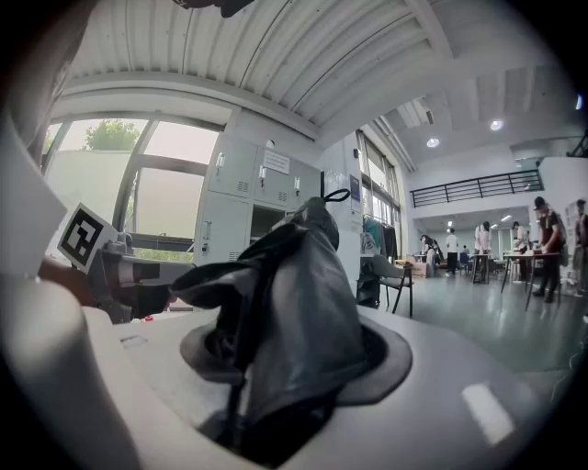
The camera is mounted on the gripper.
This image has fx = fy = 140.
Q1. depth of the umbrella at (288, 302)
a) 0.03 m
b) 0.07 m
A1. b

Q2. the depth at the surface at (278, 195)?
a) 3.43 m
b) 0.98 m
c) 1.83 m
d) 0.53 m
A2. b

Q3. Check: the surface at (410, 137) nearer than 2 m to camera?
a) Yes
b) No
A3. b

